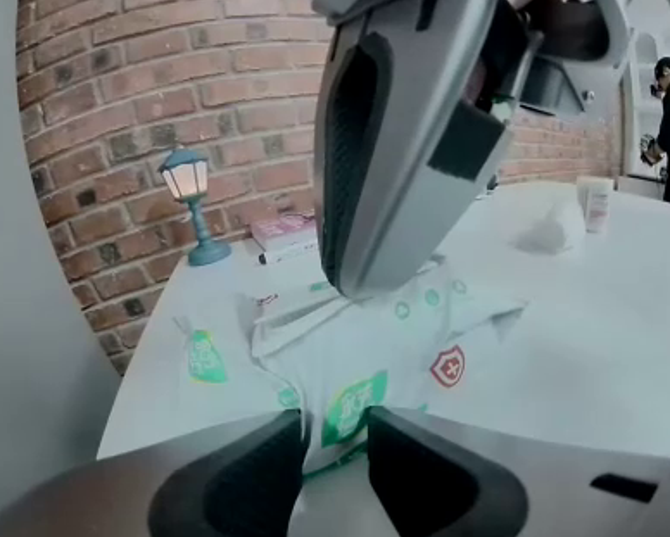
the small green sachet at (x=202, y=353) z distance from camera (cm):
12.2
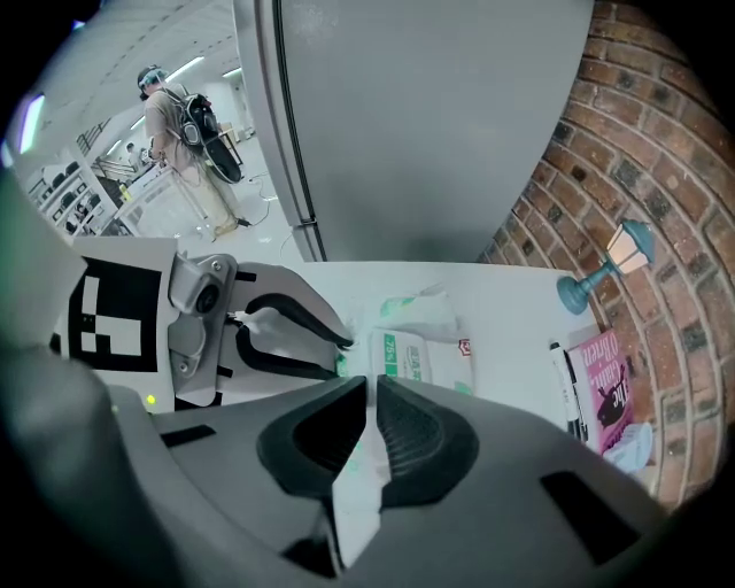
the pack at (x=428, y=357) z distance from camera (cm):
14.1
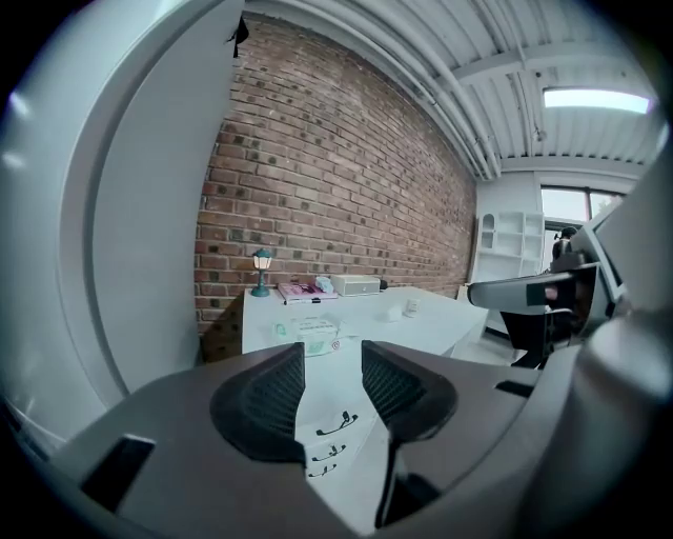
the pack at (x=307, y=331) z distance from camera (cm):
33.2
